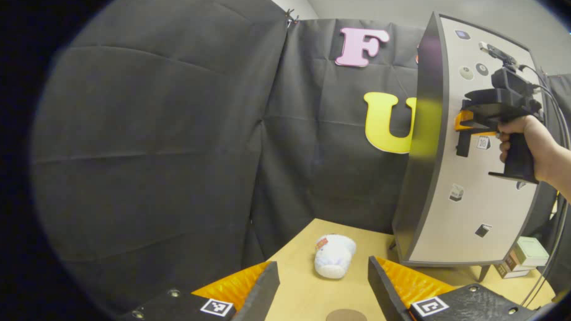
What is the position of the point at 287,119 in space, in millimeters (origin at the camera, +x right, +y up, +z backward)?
(8, 235, -995)

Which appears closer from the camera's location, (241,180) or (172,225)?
(172,225)

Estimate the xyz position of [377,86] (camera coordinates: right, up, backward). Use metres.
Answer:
(0.436, 0.423, -0.837)

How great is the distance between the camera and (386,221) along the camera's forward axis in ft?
2.736

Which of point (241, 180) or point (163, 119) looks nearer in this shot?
point (163, 119)

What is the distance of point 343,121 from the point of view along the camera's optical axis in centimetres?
90.1

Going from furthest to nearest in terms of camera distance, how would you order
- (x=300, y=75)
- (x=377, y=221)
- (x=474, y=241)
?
1. (x=300, y=75)
2. (x=377, y=221)
3. (x=474, y=241)

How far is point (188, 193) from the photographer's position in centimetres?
74.0

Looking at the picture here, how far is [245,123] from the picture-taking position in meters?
0.937

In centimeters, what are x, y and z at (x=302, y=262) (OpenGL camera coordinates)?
(4.3, -38.8, -58.3)

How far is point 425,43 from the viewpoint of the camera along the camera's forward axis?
17.54 inches

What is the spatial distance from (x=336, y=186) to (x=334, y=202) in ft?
0.305

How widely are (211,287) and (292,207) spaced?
93.6 centimetres

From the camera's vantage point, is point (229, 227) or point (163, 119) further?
point (229, 227)

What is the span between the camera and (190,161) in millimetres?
733

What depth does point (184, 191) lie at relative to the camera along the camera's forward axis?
2.373 ft

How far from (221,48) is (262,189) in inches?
32.66

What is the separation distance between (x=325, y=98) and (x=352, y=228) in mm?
754

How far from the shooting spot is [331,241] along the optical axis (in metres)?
0.537

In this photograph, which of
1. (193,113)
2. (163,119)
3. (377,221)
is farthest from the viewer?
(377,221)

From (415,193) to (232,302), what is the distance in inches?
22.48

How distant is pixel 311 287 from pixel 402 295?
19.30 inches

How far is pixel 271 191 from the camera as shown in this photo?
103.5cm
